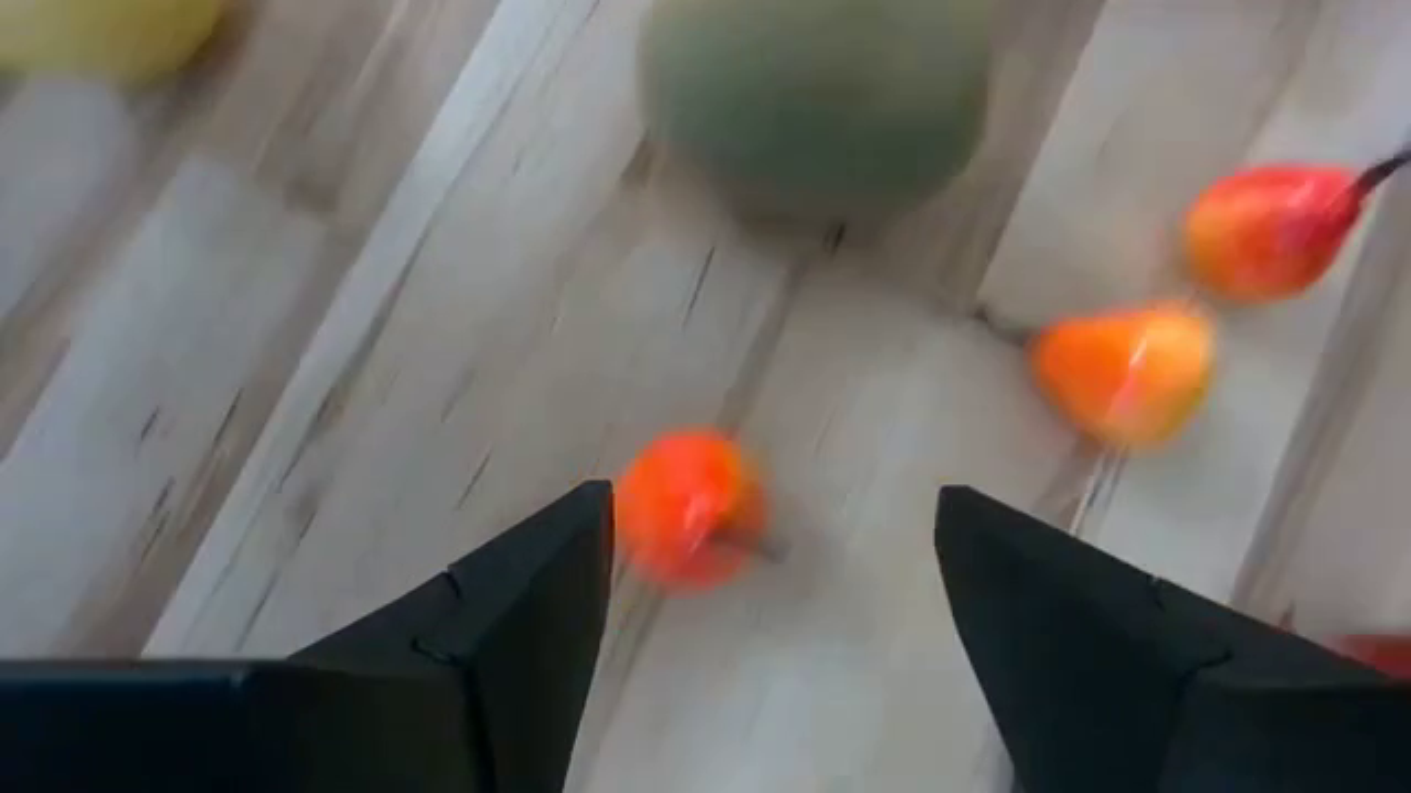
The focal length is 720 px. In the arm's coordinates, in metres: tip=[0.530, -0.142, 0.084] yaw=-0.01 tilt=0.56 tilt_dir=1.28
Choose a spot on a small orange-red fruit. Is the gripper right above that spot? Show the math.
Small orange-red fruit: pixel (688, 507)
Going straight down, the gripper lands at: (744, 529)
Error right in the image ≈ -0.011 m
Error up in the image ≈ 0.004 m
Image right, in the arm's axes = (cos(yaw), sin(yaw)) = (cos(-0.01), sin(-0.01)) = (1.000, -0.010)
Image up, in the arm's axes = (-sin(yaw), cos(yaw)) = (0.010, 1.000)
Move = error right · image right + error up · image up = -0.011 · (1.000, -0.010) + 0.004 · (0.010, 1.000) = (-0.011, 0.004) m
Goal = tip + move = (0.530, -0.142) + (-0.011, 0.004) = (0.519, -0.138) m
Length of the move = √((-0.011)² + 0.004²) = 0.012 m
Lined up (within 0.02 m)? 0.012 < 0.02, so yes
